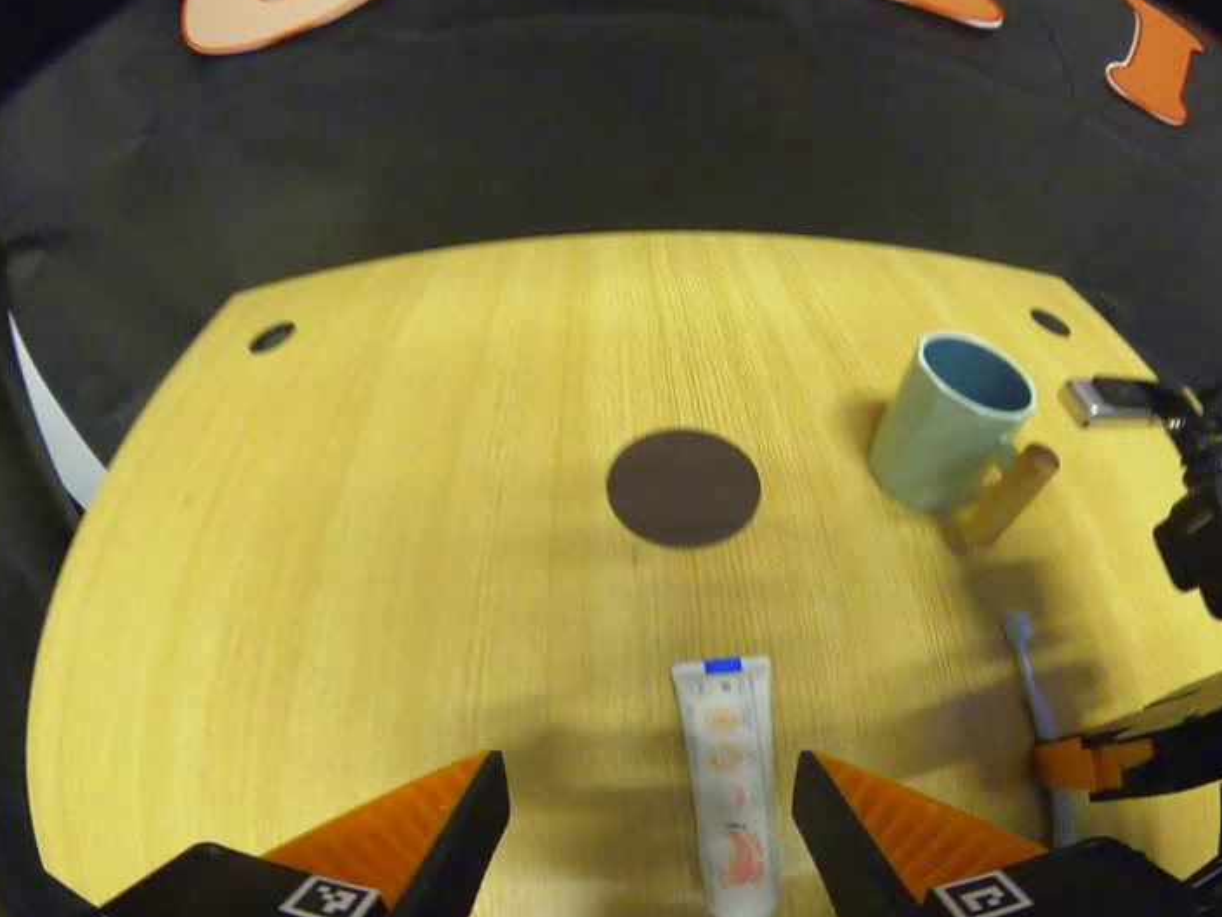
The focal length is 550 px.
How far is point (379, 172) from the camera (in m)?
0.45
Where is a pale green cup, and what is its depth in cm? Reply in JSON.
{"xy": [981, 389], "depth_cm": 29.7}
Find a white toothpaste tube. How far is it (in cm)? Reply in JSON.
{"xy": [742, 855], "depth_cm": 20.2}
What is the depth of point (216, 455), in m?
0.37
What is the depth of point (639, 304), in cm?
47.1
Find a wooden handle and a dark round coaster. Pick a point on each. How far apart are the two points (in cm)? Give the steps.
Wooden handle: pixel (1035, 464), depth ~ 23.4 cm
Dark round coaster: pixel (681, 476), depth ~ 34.5 cm
Gap in the image plane ~ 17.8 cm
Depth gap = 34.5 - 23.4 = 11.1 cm
Distance = sqrt(gap in the image plane**2 + depth gap**2) = sqrt(17.8**2 + 11.1**2) = 21.0 cm
